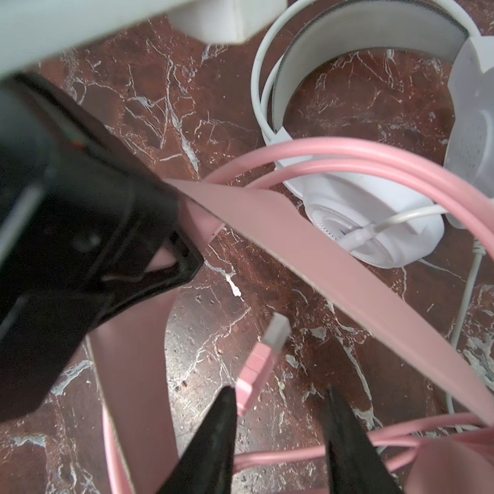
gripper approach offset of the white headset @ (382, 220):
7.8 cm.
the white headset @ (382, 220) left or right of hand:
Right.
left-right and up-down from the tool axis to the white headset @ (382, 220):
Right: 5.9 cm / up: 2.9 cm.
